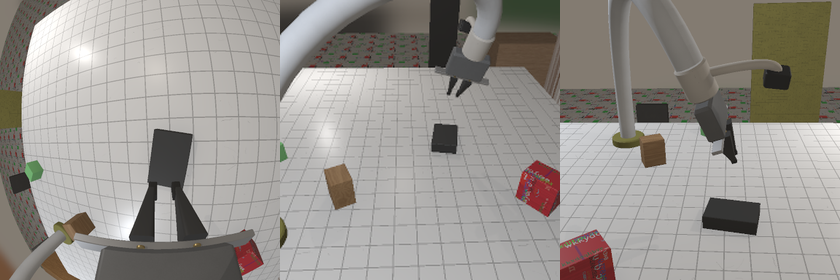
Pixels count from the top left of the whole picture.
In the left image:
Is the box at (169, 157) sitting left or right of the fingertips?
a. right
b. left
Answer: a
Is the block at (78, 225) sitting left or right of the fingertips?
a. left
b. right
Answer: a
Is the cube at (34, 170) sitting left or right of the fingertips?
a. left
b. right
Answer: a
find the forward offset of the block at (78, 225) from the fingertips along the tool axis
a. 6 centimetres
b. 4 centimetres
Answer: a
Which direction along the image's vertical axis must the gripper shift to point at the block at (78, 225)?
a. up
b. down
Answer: b
